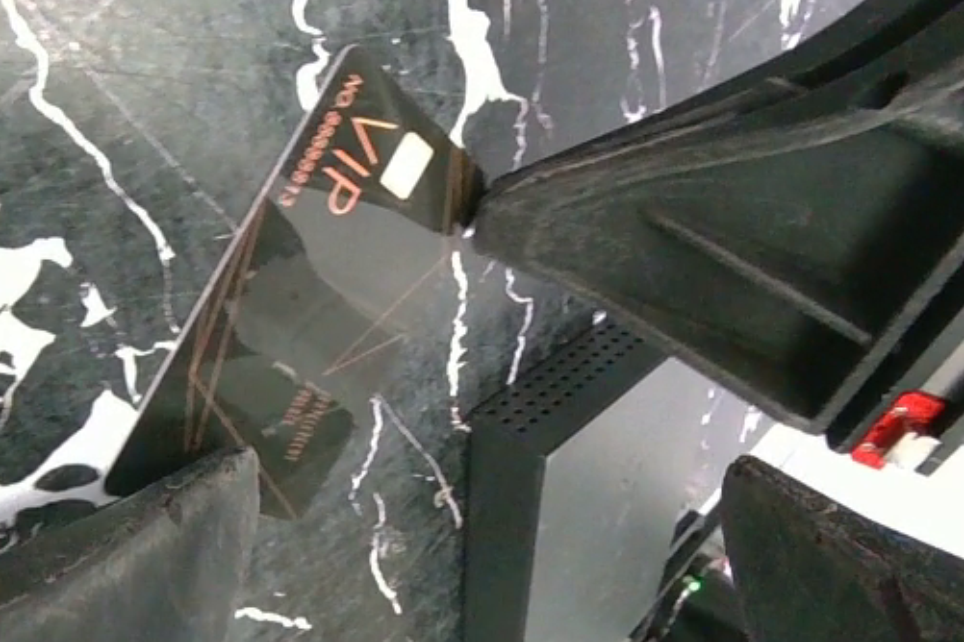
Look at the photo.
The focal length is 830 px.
Q: In a straight line, how far is the dark credit card marked VIP from the fingertips in metres? A rough figure will do.
A: 0.04
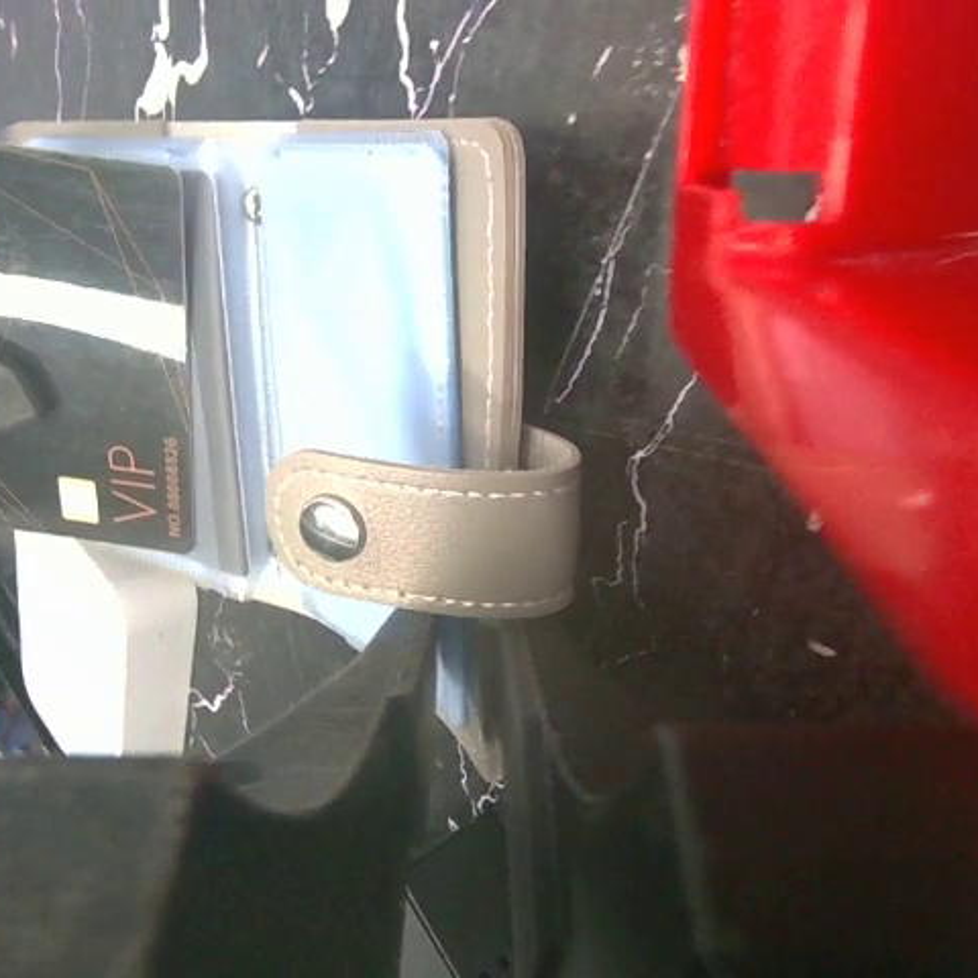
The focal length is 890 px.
Q: In a straight line, how far is the plain grey credit card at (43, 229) from the fingertips in metres? A rough figure will do.
A: 0.11
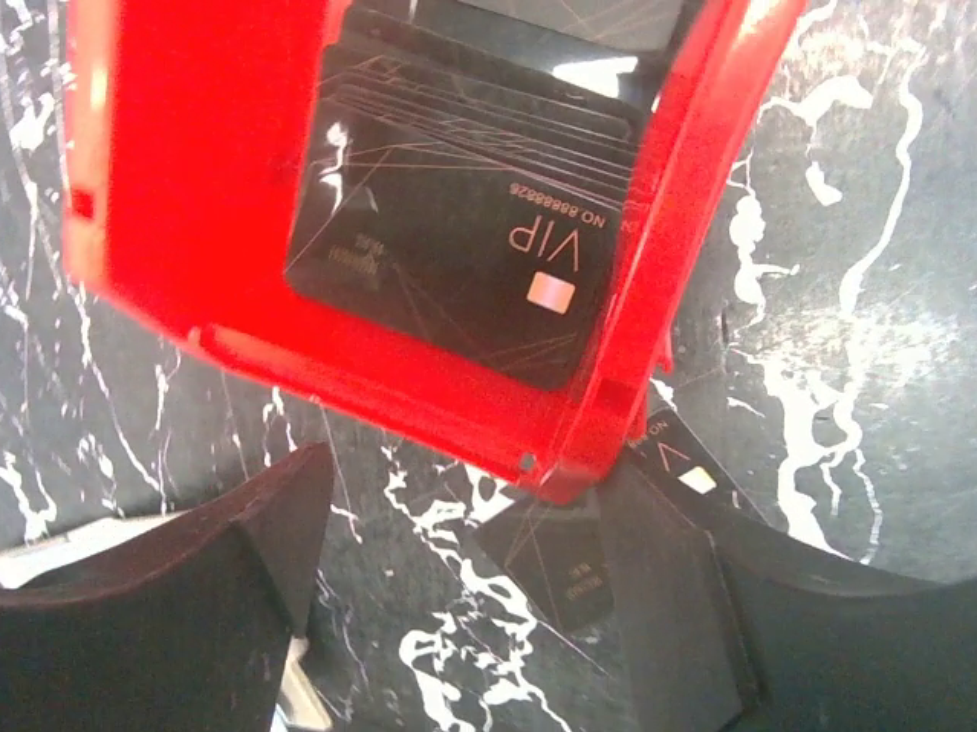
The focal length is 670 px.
Q: In a straight line, how far is the red tray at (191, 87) from the fingertips in metres? A rough figure will do.
A: 0.10
